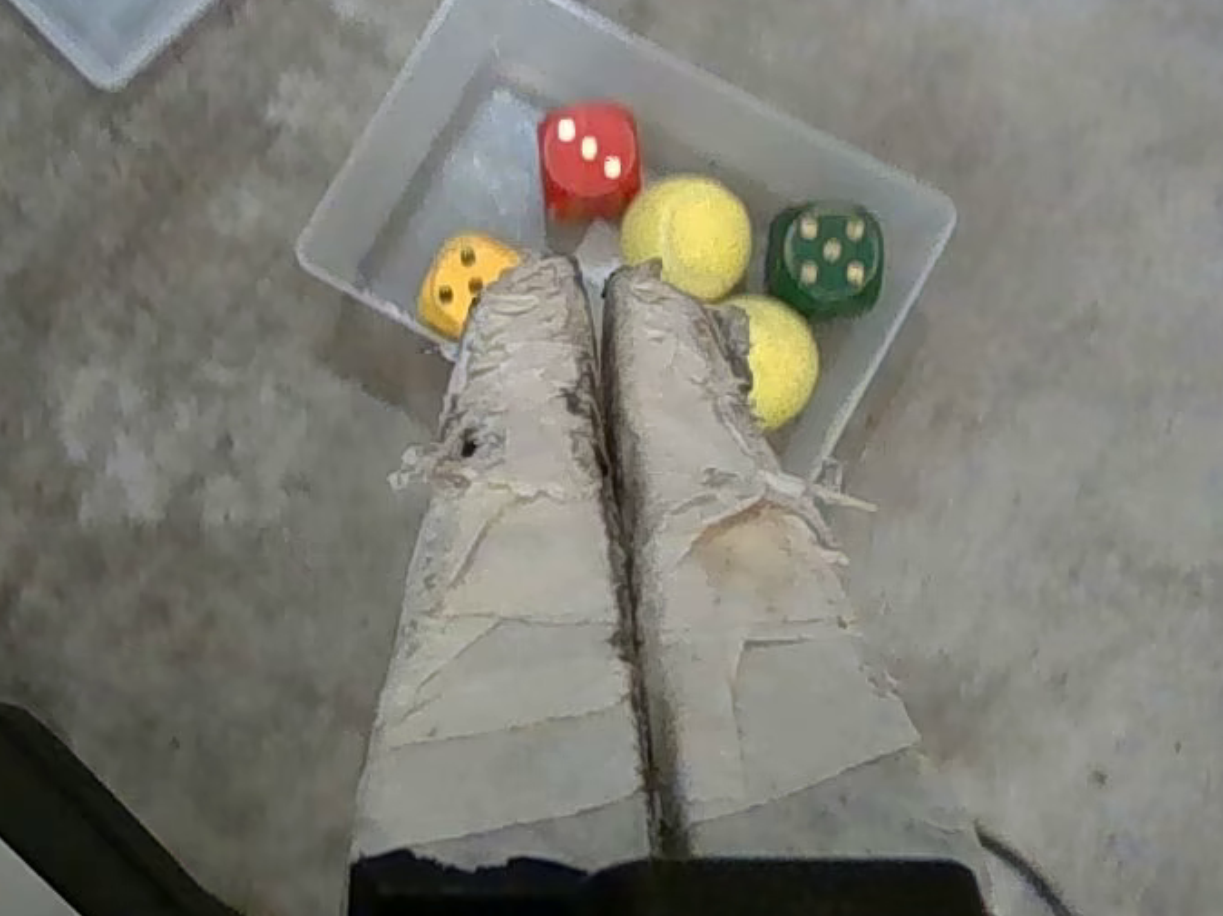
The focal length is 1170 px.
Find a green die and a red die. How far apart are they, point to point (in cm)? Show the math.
Green die: pixel (822, 265), depth ≈ 55.7 cm
Red die: pixel (588, 147), depth ≈ 57.4 cm
Gap in the image plane ≈ 12.6 cm
Depth gap = 57.4 - 55.7 = 1.7 cm
Total distance = sqrt(gap in the image plane^2 + depth gap^2) = sqrt(12.6^2 + 1.7^2) = 12.7 cm
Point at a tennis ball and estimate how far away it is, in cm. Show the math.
Pixel: (684, 229)
Edge pixels: (634, 203), (748, 260)
Apparent span = sqrt((748 - 634)^2 + (260 - 203)^2) = 127 px
True span ≈ 6.1 cm
Distance from the camera = focal length * true span / apparent span = 1170 * 6.1 / 127 = 56.2 cm
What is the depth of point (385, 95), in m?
0.643
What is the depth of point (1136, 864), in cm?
56.7
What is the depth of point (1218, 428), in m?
0.592
